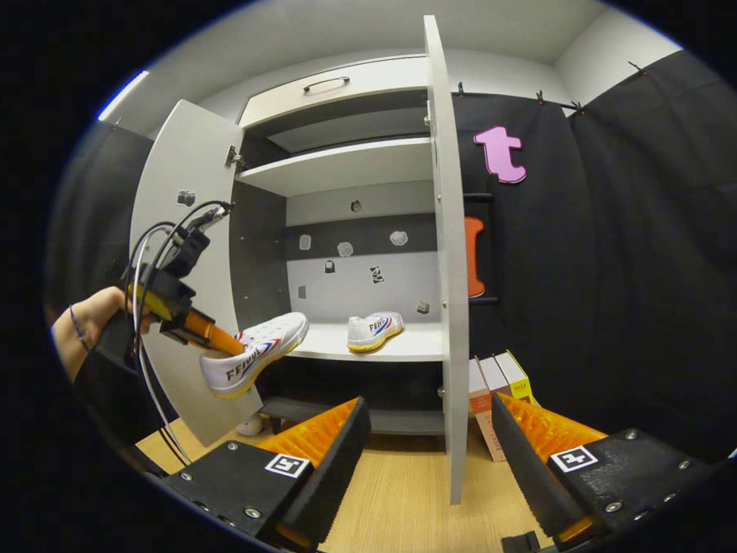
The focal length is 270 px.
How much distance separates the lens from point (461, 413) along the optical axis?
0.186m

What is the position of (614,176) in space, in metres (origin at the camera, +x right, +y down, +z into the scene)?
(0.925, -0.467, 0.586)

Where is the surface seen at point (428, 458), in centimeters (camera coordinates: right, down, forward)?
(11.6, 51.1, 47.8)

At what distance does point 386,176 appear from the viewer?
0.681 metres

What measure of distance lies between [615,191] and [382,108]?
3.021 feet

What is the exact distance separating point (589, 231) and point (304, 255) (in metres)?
1.060

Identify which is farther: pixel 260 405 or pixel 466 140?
pixel 466 140

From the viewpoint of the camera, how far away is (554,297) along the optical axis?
753 millimetres

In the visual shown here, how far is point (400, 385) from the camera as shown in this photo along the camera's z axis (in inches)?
28.32

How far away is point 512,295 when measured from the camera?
2.613 ft

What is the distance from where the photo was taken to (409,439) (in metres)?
0.571

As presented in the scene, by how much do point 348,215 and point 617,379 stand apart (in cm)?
122.6

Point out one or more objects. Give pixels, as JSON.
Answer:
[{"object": "wooden floor", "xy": [399, 499]}]

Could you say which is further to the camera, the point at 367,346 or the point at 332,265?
the point at 332,265

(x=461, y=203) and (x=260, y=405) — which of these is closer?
(x=461, y=203)

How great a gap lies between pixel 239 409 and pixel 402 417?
16.59 inches

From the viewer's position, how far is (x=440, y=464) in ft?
1.470

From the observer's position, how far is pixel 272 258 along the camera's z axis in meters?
0.772
